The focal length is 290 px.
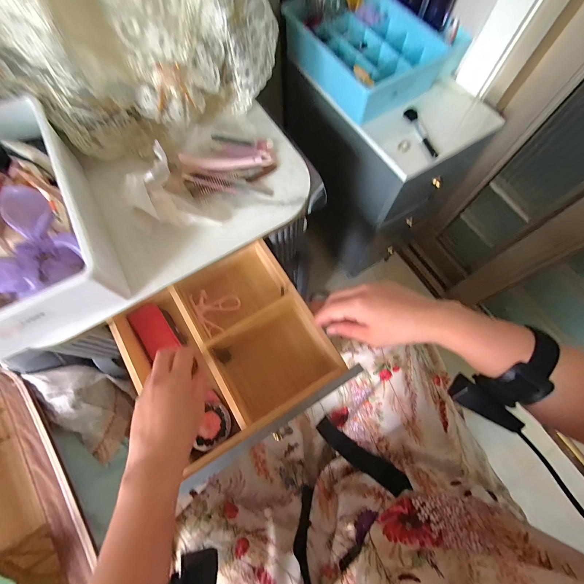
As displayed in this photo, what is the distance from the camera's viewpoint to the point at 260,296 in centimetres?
53.0

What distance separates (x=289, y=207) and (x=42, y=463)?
0.576 meters

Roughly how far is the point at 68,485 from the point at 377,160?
2.575 ft

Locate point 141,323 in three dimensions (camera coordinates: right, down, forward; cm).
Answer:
(-24.5, 5.1, 47.4)

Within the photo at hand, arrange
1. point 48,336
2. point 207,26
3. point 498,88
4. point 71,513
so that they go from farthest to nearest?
point 498,88 → point 71,513 → point 207,26 → point 48,336

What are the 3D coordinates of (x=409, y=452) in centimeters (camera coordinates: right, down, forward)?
(18.2, 24.9, 45.4)

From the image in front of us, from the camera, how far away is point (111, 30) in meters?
0.364

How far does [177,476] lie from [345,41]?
2.540 ft

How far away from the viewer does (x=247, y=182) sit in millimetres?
448

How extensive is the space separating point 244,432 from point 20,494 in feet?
1.346

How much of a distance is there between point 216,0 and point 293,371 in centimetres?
53.0

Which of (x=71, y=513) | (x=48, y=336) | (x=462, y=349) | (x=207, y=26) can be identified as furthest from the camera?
(x=71, y=513)

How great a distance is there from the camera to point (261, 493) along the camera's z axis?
19.39 inches

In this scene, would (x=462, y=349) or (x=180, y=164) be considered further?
(x=180, y=164)

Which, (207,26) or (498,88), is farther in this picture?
(498,88)

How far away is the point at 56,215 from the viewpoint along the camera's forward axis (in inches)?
12.73

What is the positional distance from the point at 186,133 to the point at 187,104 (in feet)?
0.143

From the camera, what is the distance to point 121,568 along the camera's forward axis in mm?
218

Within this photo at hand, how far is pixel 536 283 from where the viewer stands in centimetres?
84.2

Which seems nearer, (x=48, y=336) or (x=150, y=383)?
(x=150, y=383)

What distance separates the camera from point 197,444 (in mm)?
417

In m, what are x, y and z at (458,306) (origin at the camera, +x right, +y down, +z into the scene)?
(0.175, 0.016, 0.307)

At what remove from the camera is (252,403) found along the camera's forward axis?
46.6 centimetres
